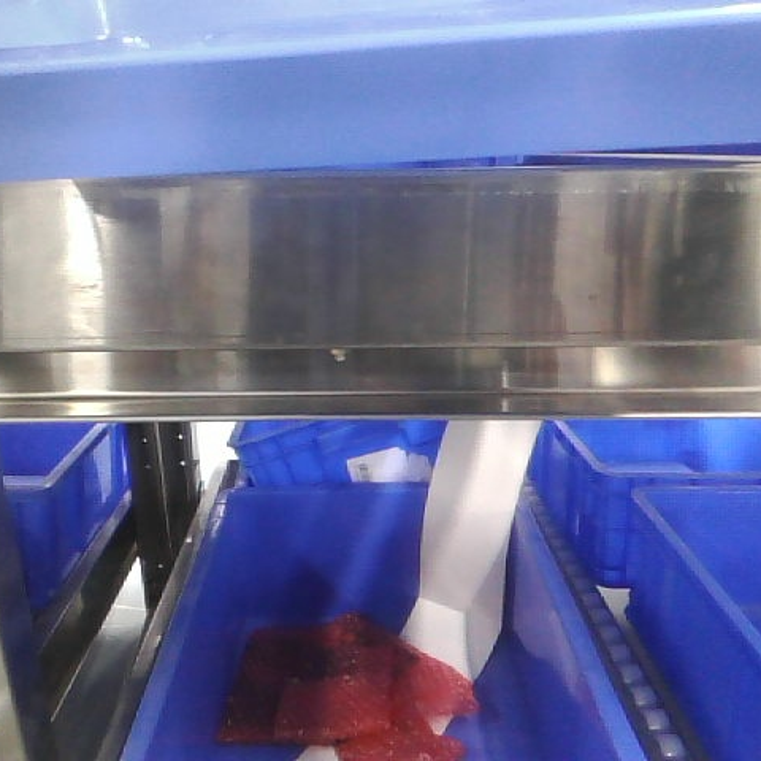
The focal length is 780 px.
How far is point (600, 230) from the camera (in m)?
0.299
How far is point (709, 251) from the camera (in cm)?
30.0
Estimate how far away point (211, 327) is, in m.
0.309
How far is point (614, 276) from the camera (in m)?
0.303
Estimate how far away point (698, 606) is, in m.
0.774
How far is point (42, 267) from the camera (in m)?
0.304
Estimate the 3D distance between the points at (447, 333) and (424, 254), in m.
0.033
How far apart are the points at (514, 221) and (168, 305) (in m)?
0.137
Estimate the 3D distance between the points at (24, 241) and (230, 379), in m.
0.101
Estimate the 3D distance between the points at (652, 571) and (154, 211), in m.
0.783
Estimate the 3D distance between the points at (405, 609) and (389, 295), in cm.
71.2
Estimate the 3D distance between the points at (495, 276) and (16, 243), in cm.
18.6
